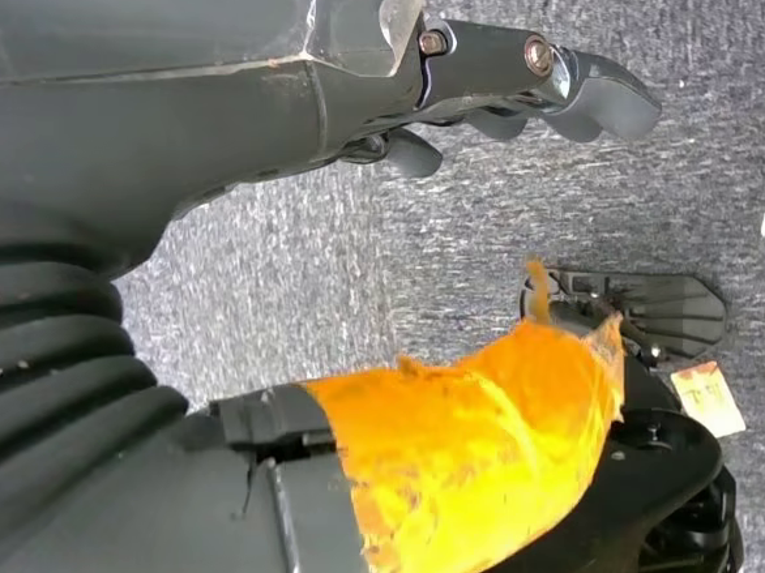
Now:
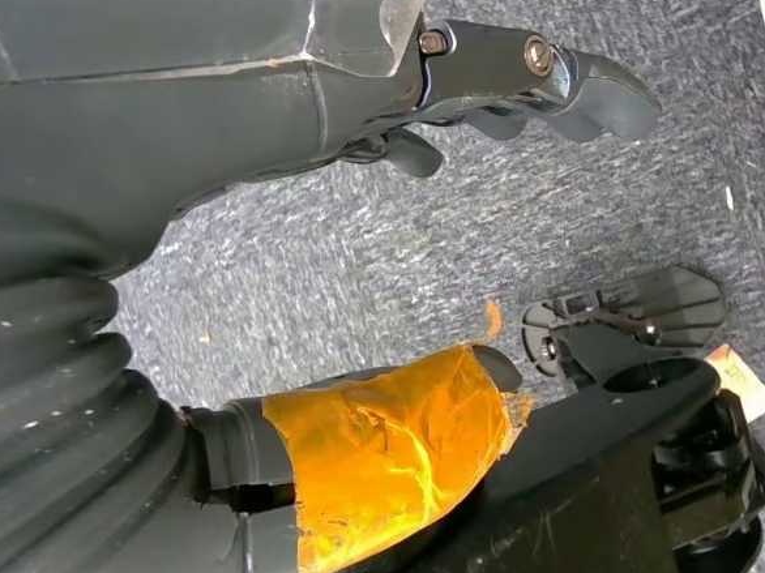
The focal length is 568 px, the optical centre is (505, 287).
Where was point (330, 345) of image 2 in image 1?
[329, 249]
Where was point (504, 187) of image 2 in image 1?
[543, 144]
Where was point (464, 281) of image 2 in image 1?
[477, 226]
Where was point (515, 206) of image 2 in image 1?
[548, 167]
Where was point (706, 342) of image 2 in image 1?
[697, 356]
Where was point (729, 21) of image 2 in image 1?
out of view
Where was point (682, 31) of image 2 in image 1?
out of view
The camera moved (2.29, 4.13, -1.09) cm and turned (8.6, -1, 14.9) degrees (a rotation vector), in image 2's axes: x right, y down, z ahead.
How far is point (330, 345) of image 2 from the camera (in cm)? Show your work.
Match in image 1: (329, 249)
Lens distortion: small
Without the rotation = (329, 249) rotated by (-8.6, 1, -14.9) degrees = (346, 379)
Shift in y = 379 − 345 = 34 px
Pixels from centre = 379 − 287 = 92 px
Depth = (focal length × move down − pixels from centre × move ahead) ÷ shift = (568 × 4.13 − 92 × (-1.09)) ÷ 34 = (2345.84 − (-100.28)) ÷ 34 = 2446.12 ÷ 34 = 71.9 cm
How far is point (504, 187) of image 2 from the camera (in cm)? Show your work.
Match in image 1: (543, 144)
Lens distortion: small
Without the rotation = (543, 144) rotated by (-8.6, 1, -14.9) degrees = (525, 225)
Shift in y = 225 − 187 = 38 px
Pixels from centre = 225 − 287 = -62 px
Depth = (focal length × move down − pixels from centre × move ahead) ÷ shift = (568 × 4.13 − (-62) × (-1.09)) ÷ 38 = (2345.84 − 67.58) ÷ 38 = 2278.26 ÷ 38 = 60.0 cm
